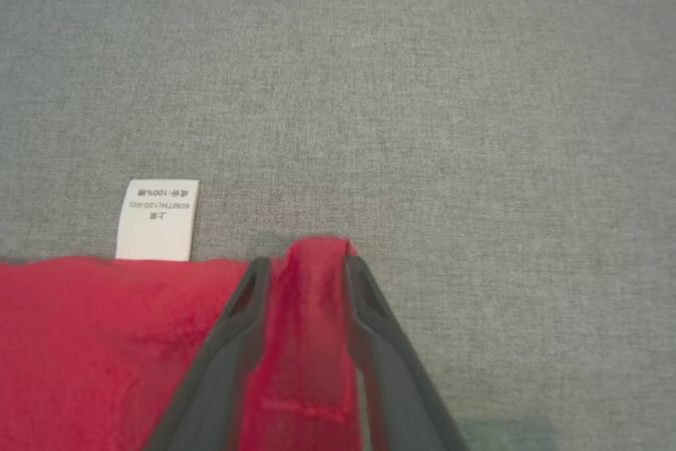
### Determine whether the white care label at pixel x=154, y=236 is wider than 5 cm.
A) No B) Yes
A

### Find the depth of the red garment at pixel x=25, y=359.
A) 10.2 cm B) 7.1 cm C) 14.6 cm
A

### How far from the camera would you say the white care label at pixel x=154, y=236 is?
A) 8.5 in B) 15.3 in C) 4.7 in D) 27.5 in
C

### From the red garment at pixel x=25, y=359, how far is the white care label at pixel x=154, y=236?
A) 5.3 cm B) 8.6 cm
A

